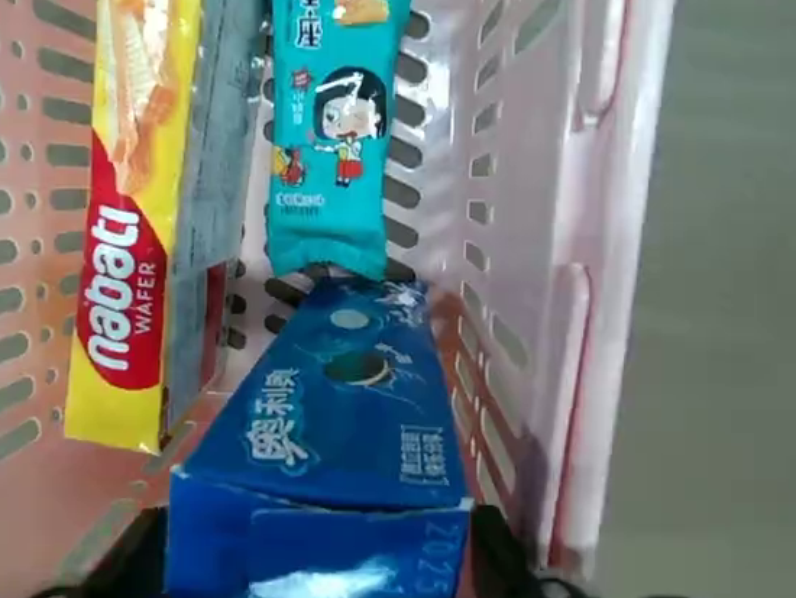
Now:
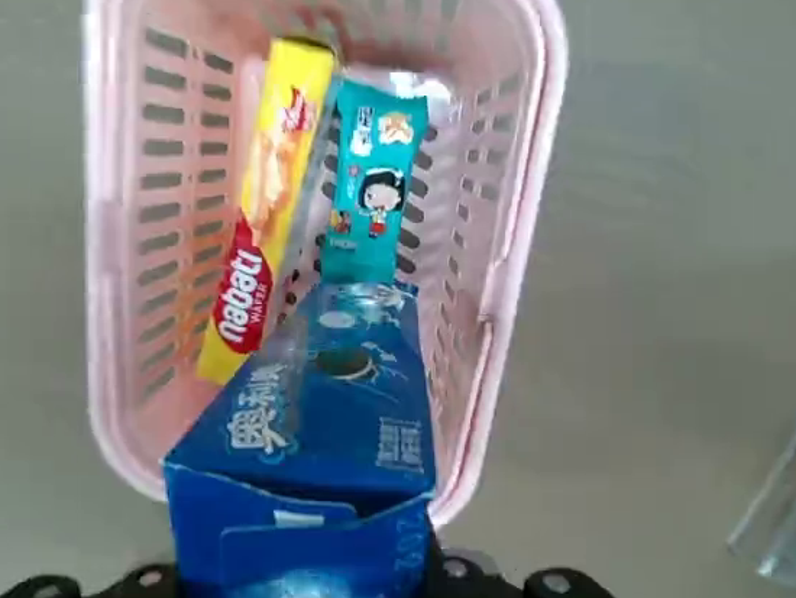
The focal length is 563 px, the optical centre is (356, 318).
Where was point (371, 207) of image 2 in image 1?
[334, 137]
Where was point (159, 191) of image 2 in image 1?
out of view
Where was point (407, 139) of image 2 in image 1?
[380, 19]
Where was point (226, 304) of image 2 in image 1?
[93, 306]
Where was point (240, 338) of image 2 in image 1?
[124, 362]
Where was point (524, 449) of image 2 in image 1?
[613, 502]
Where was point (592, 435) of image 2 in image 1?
[717, 471]
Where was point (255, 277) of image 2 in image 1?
[131, 250]
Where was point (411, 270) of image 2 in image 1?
[412, 242]
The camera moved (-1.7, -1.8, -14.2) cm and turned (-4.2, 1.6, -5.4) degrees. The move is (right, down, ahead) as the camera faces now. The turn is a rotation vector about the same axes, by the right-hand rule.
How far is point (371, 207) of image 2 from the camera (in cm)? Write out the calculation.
Match in image 1: (334, 137)
Lens distortion: small
With the camera's turn undone = (334, 137) rotated by (4.2, -1.6, 5.4) degrees = (337, 88)
Parallax in y = 88 - 207 = -119 px
Pixels from centre = 88 - 318 = -230 px
Depth = (focal length * move down - pixels from centre * move ahead) / parallax = (563 * (-1.8) - (-230) * (-14.2)) / (-119) = (-1013.4 - 3266) / (-119) = -4279.4 / (-119) = 36.0 cm
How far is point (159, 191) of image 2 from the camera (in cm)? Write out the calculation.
Match in image 1: out of view, so can't triangulate
Estimated depth ≈ 29.6 cm
